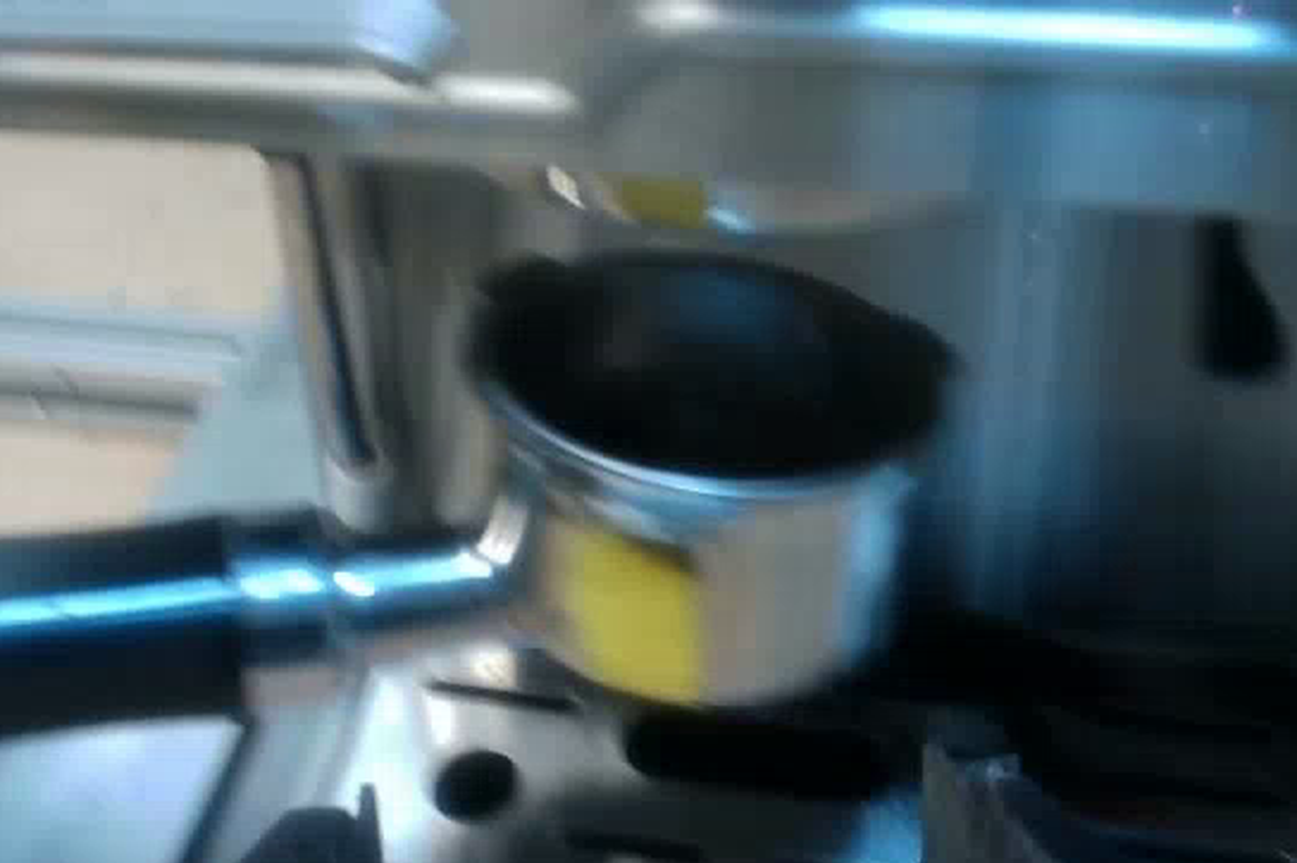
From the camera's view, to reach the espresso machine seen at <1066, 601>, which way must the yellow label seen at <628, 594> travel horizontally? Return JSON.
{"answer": "right"}
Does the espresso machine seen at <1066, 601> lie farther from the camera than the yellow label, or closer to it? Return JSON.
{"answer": "farther"}
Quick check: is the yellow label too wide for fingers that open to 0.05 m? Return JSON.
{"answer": false}
